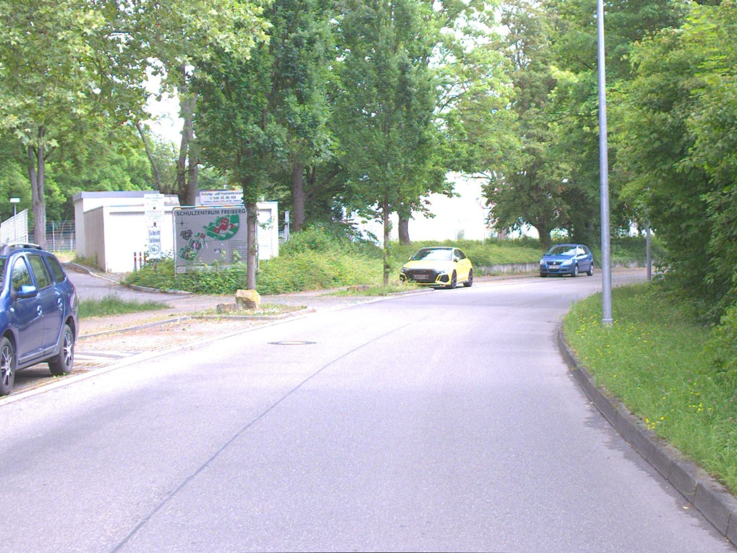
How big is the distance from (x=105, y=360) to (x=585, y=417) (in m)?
8.31

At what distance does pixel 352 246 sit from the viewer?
58.6 metres

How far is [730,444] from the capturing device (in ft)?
32.5

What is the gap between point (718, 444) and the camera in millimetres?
9953

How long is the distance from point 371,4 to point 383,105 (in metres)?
3.36

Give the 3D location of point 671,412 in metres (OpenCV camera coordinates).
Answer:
(2.33, 1.04, 12.17)

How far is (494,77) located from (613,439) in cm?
6002

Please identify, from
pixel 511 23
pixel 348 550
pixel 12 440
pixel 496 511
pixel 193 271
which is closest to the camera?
pixel 348 550

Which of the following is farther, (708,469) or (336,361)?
(336,361)

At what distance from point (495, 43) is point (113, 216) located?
84.7 feet

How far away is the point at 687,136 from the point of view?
24.3 meters

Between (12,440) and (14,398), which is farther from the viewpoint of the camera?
(14,398)

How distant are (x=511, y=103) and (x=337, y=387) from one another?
54.8 meters

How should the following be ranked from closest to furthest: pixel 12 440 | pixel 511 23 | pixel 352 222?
pixel 12 440 → pixel 352 222 → pixel 511 23

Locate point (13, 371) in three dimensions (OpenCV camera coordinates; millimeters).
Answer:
(-3523, 933, 15664)

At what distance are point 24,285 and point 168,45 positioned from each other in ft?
56.4

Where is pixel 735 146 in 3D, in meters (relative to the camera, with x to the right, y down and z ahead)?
(4.19, -1.47, 18.03)

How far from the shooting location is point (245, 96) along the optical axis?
34.2 metres

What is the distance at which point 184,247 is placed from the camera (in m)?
60.1

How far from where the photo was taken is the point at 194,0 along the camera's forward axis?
28.3 m

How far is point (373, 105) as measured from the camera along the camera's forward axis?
4884 cm

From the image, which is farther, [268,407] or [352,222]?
[352,222]

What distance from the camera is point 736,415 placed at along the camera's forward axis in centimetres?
1121
